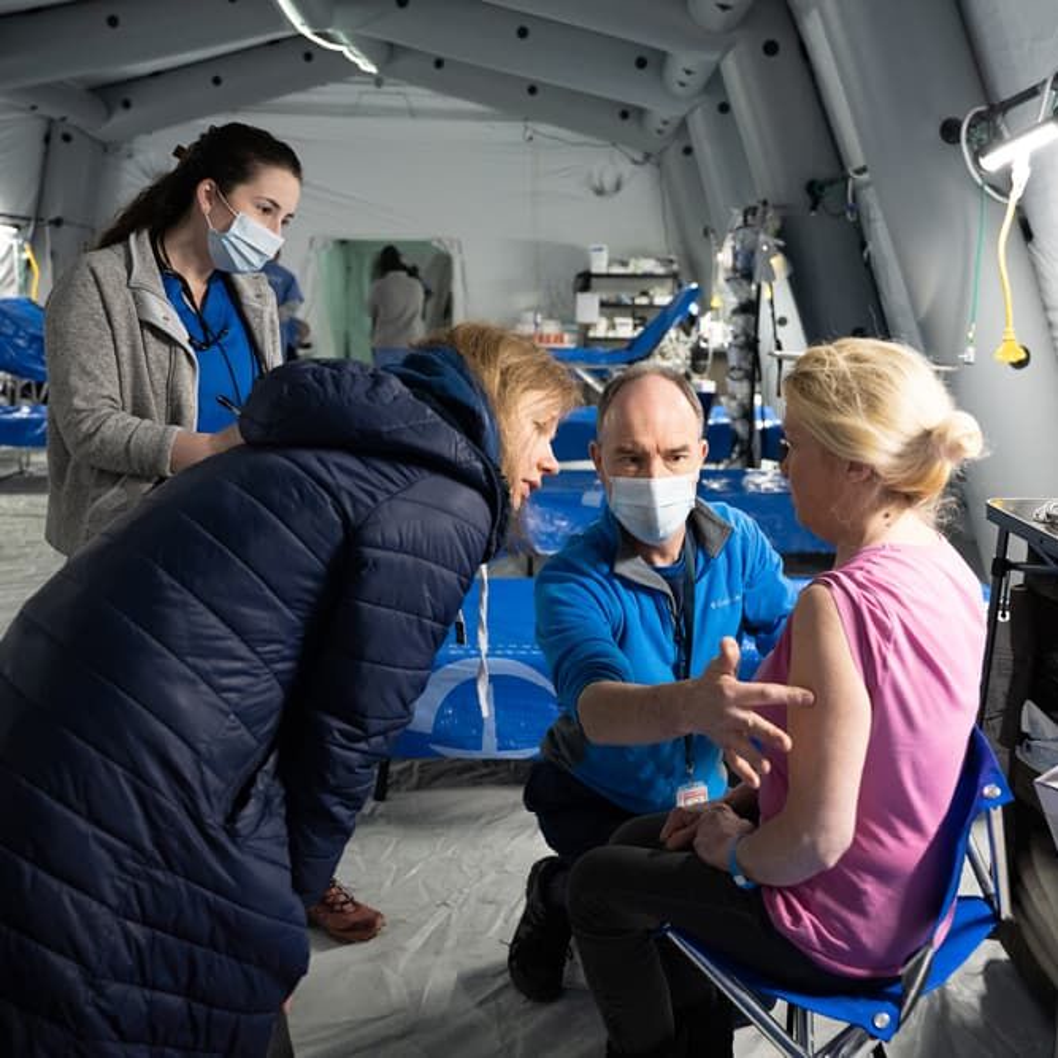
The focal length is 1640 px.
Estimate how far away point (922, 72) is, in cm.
496.7
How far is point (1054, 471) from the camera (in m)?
4.858
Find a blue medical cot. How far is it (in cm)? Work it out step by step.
Pixel: (508, 686)
Opposite edges: (394, 749), (806, 581)
Apparent span = sqrt((806 - 394)^2 + (749 - 581)^2) = 445 px
True span: about 100.4 cm
Depth = focal length * true span / apparent span = 1640 * 100.4 / 445 = 370.0 cm
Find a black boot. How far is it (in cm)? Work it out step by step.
Pixel: (540, 939)
Opposite edges: (536, 1001), (544, 858)
Apparent span = sqrt((544 - 536)^2 + (1001 - 858)^2) = 143 px
True span: about 25.4 cm
Depth = focal length * true span / apparent span = 1640 * 25.4 / 143 = 291.3 cm
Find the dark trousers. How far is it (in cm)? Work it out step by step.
Pixel: (568, 819)
Opposite edges: (557, 765), (565, 904)
Apparent span = sqrt((565 - 557)^2 + (904 - 765)^2) = 139 px
True span: about 23.6 cm
Depth = focal length * true span / apparent span = 1640 * 23.6 / 139 = 278.4 cm
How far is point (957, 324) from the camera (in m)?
5.072
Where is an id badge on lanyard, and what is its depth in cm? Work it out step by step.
Pixel: (687, 641)
Opposite edges: (687, 536), (690, 806)
Apparent span = sqrt((690 - 687)^2 + (806 - 536)^2) = 270 px
True span: about 43.3 cm
Depth = focal length * true span / apparent span = 1640 * 43.3 / 270 = 263.0 cm
